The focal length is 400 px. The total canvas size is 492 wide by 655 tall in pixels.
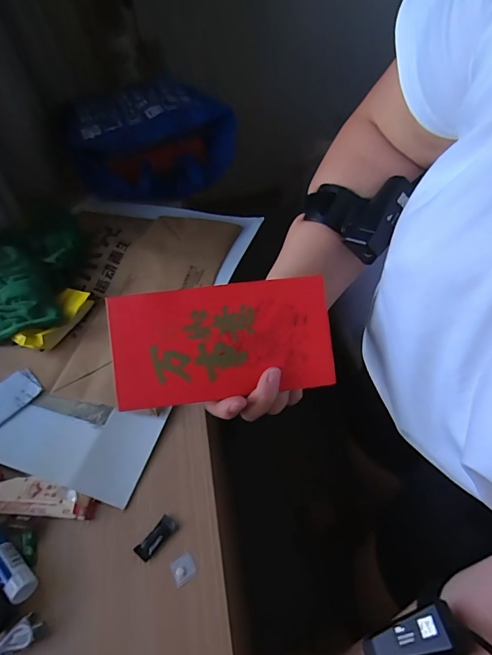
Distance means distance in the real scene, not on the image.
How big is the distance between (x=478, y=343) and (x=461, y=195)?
8.9 centimetres

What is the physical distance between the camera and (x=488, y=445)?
0.231m

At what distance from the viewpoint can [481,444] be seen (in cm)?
23.6

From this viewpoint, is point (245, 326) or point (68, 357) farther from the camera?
point (68, 357)

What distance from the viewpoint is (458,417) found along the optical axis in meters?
0.288

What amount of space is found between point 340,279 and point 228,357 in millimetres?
128

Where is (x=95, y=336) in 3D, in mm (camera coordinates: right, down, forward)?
(-206, 12, 541)

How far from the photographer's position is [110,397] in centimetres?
48.5

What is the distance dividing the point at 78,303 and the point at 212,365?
359mm

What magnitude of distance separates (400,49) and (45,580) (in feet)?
1.787

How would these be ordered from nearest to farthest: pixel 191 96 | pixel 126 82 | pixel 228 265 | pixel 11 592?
pixel 11 592 < pixel 228 265 < pixel 191 96 < pixel 126 82

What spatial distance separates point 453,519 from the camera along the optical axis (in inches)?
18.31

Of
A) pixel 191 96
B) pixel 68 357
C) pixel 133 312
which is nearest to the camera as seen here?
pixel 133 312

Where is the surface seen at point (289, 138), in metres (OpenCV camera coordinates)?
(0.103, -0.445, 0.933)

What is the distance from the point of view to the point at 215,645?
34.3 centimetres

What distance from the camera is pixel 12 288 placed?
0.564 meters

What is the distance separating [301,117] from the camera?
86.6cm

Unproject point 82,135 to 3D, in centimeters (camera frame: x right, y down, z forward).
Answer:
(-29.2, -34.3, 71.0)

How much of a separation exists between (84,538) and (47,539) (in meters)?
0.039

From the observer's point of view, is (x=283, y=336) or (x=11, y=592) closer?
(x=283, y=336)

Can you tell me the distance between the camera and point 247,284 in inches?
12.37

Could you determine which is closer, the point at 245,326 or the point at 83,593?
the point at 245,326

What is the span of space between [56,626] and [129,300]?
305mm
